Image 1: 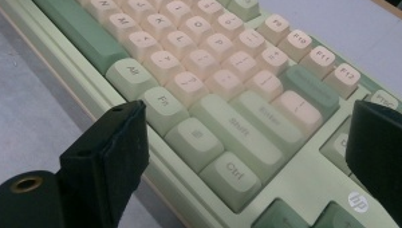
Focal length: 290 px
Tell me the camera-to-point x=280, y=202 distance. 12.2 centimeters or so.
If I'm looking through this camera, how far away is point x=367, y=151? Estimated at 8.4 centimeters.
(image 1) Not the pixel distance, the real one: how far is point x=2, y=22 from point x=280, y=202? I'd say 19.5 centimeters.
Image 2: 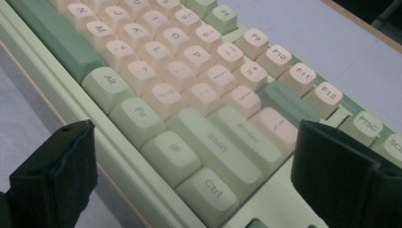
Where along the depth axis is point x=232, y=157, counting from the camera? About 13.2 centimeters.
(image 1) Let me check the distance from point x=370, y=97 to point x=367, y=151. Just about 10.1 centimeters.
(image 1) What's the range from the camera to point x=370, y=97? Approximately 16.7 centimeters.
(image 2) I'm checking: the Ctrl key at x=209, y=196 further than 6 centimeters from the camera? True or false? true
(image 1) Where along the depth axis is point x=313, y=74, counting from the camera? Approximately 17.9 centimeters.
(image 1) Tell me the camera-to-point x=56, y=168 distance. 13.9 centimeters, roughly.
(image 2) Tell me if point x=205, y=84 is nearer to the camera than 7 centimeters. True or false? false
